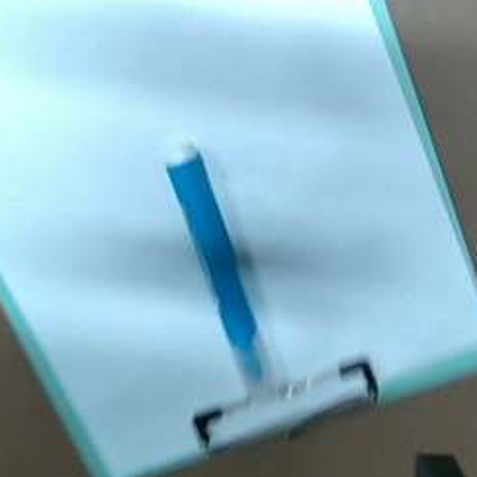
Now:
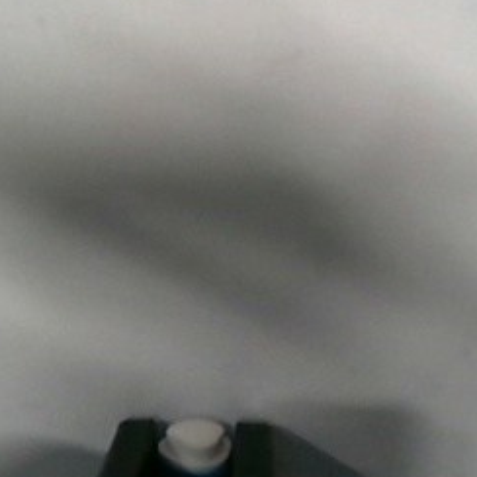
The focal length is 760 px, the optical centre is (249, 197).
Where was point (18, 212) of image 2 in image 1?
[75, 77]
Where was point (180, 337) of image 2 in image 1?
[163, 108]
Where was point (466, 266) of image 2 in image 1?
[274, 32]
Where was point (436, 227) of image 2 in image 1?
[254, 19]
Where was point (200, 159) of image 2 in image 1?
[142, 26]
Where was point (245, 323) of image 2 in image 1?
[188, 92]
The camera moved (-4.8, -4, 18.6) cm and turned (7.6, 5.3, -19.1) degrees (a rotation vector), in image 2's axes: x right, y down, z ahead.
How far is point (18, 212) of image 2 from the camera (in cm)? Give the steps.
In image 1: (75, 77)
Lens distortion: small
With the camera's turn undone = (75, 77) rotated by (-7.6, -5.3, 19.1) degrees = (37, 113)
Disparity in y = 113 - 212 = -99 px
Pixels from centre = 113 - 197 = -84 px
Depth = (focal length * move down - pixels from centre * move ahead) / disparity = (760 * (-4) - (-84) * 18.6) / (-99) = (-3040 - (-1562.4)) / (-99) = -1477.6 / (-99) = 14.9 cm
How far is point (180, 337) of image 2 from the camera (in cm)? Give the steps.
In image 1: (163, 108)
Lens distortion: small
With the camera's turn undone = (163, 108) rotated by (-7.6, -5.3, 19.1) degrees = (111, 172)
Disparity in y = 172 - 337 = -165 px
Pixels from centre = 172 - 197 = -25 px
Depth = (focal length * move down - pixels from centre * move ahead) / disparity = (760 * (-4) - (-25) * 18.6) / (-165) = (-3040 - (-465)) / (-165) = -2575 / (-165) = 15.6 cm
